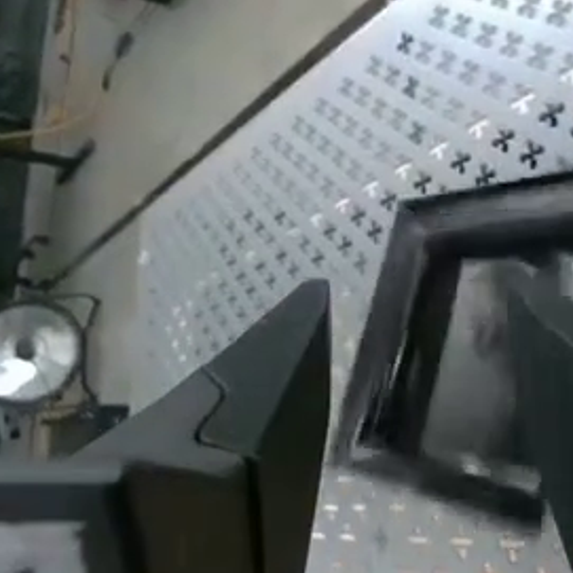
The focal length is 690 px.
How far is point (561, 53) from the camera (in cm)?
16.9
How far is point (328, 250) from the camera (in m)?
0.24
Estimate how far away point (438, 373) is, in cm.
16.2
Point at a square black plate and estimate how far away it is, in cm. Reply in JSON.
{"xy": [430, 428], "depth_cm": 16.1}
